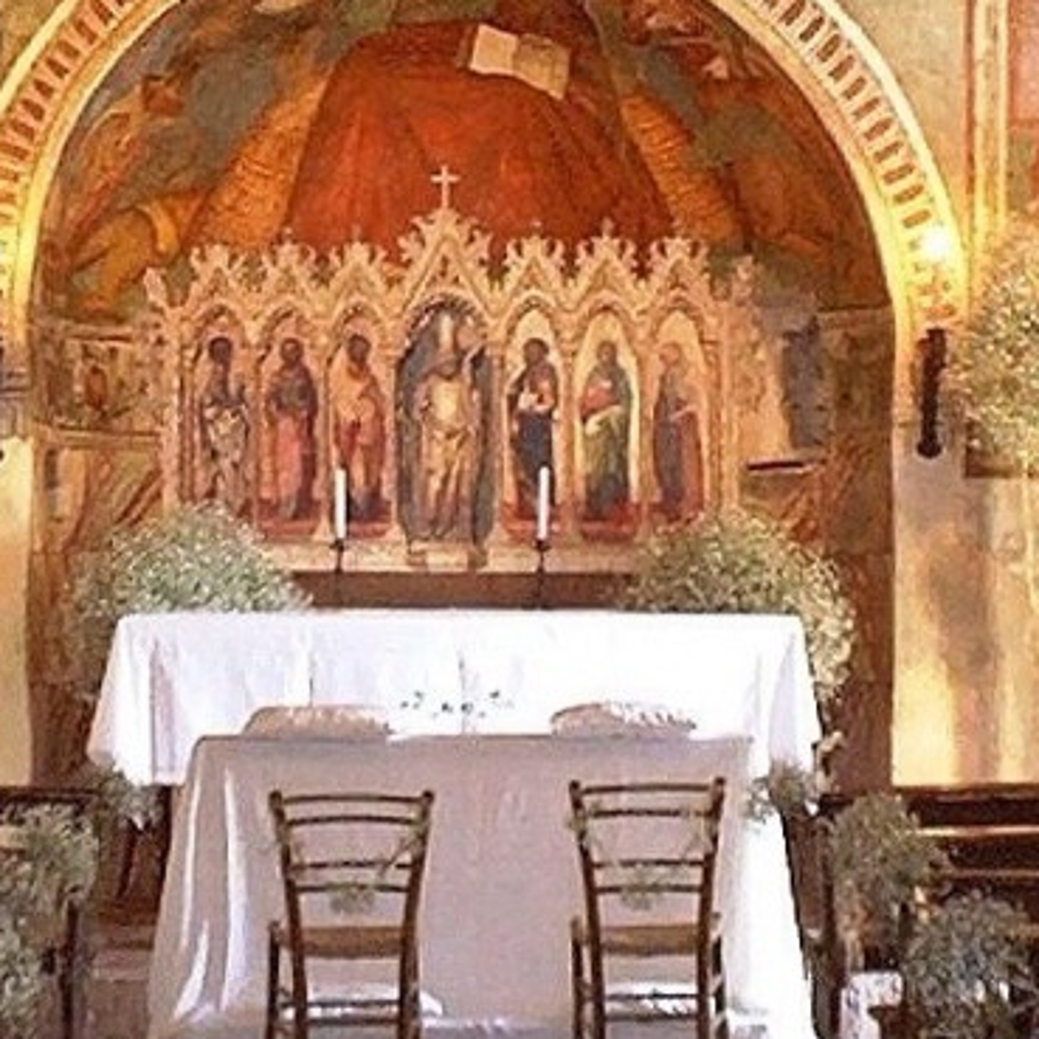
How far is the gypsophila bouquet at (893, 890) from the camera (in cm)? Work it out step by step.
Edges: (882, 790), (892, 967)
Actual span ≈ 38.2 cm
Span in pixels = √((892 - 882)² + (967 - 790)²) = 177 px
Focal length ≈ 3310 px
Distance from the camera = focal length × actual span / span in pixels = 3310 × 38.2 / 177 = 714.4 cm
